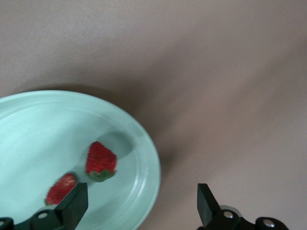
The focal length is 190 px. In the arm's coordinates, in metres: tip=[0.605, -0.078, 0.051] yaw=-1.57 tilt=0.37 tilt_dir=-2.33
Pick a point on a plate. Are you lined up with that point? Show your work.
Plate: pixel (139, 144)
Spot straight below the gripper: (134, 159)
Gap right in the image ≈ 0.006 m
Gap up in the image ≈ 0.019 m
Image right, in the arm's axes = (cos(yaw), sin(yaw)) = (cos(-1.57), sin(-1.57)) = (0.001, -1.000)
Image up, in the arm's axes = (-sin(yaw), cos(yaw)) = (1.000, 0.001)
Move = gap right × image right + gap up × image up = 0.006 × (0.001, -1.000) + 0.019 × (1.000, 0.001) = (0.019, -0.006) m
Target = tip + move = (0.605, -0.078) + (0.019, -0.006) = (0.624, -0.084) m
Distance to move = √(0.019² + (-0.006)²) = 0.01992 m
Lined up (within 0.02 m)? 0.01992 < 0.02, so yes
